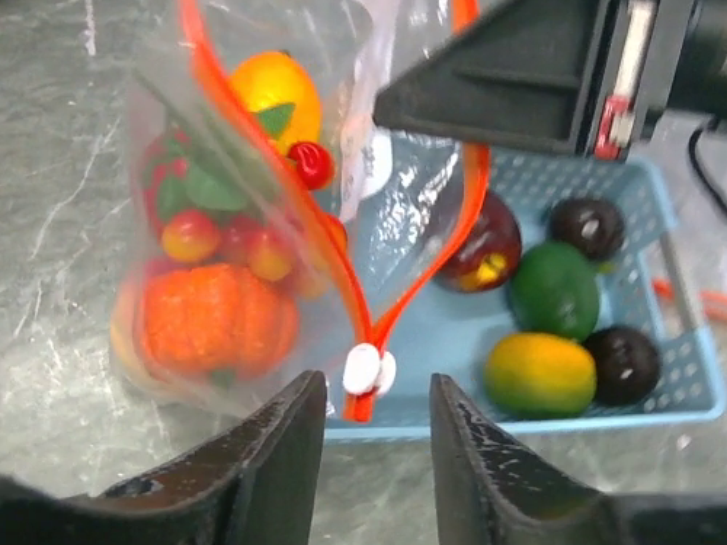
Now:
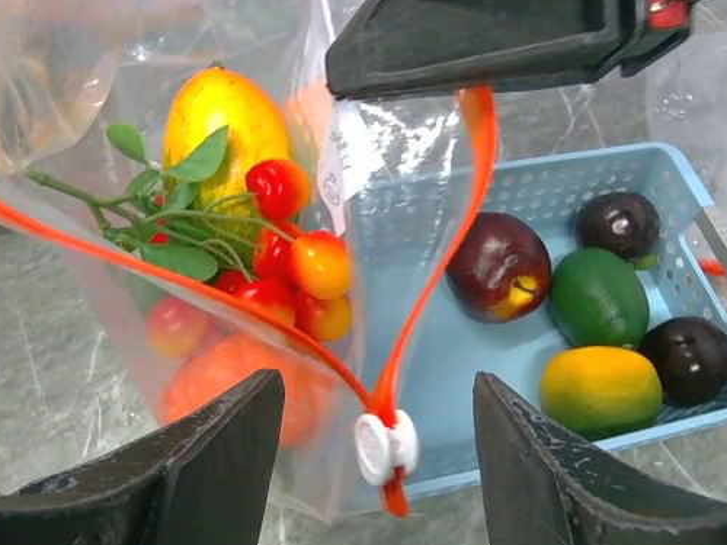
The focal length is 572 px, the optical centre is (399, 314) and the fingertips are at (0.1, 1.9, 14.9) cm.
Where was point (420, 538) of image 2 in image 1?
[346, 480]
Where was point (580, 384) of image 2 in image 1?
[527, 366]
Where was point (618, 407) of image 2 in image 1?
[556, 394]
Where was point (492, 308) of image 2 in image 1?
[458, 278]
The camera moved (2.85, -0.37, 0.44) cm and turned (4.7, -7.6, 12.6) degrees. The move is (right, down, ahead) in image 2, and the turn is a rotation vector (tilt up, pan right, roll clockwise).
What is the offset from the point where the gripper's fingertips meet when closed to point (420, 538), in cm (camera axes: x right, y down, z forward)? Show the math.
Same point in image 1: (346, 480)
Lens distortion: small
Corrected for the turn = (346, 480) rotated by (-4.7, 7.6, -12.6) degrees = (465, 532)
Shift in x = 465 − 420 = 45 px
Pixels from centre = 465 − 399 = 66 px
Depth = (focal length × move right − pixels from centre × move ahead) / shift = (572 × 2.85 − 66 × 0.44) / 45 = (1630.2 − 29.04) / 45 = 1601.16 / 45 = 35.6 cm
Right of the camera = (x − centre x) × depth / focal length = (420 − 399) × 35.6 / 572 = 1.3 cm
Down from the camera = (y − centre y) × depth / focal length = (538 − 314) × 35.6 / 572 = 13.9 cm
From the fingertips = (right, down, depth) − fingertips = (1.3, 13.9, 35.6) − (0.1, 1.9, 14.9) = (1.2, 12.0, 20.7) cm
Would the fingertips close on that exact spot? no
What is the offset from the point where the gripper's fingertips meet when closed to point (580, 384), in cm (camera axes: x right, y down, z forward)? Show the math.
Same point in image 1: (527, 366)
Lens distortion: small
Corrected for the turn = (527, 366) rotated by (-4.7, 7.6, -12.6) degrees = (625, 377)
Shift in x = 625 − 580 = 45 px
Pixels from centre = 625 − 399 = 226 px
Depth = (focal length × move right − pixels from centre × move ahead) / shift = (572 × 2.85 − 226 × 0.44) / 45 = (1630.2 − 99.44) / 45 = 1530.76 / 45 = 34.0 cm
Right of the camera = (x − centre x) × depth / focal length = (580 − 399) × 34.0 / 572 = 10.8 cm
Down from the camera = (y − centre y) × depth / focal length = (384 − 314) × 34.0 / 572 = 4.2 cm
From the fingertips = (right, down, depth) − fingertips = (10.8, 4.2, 34.0) − (0.1, 1.9, 14.9) = (10.7, 2.3, 19.1) cm
Would the fingertips close on that exact spot? no
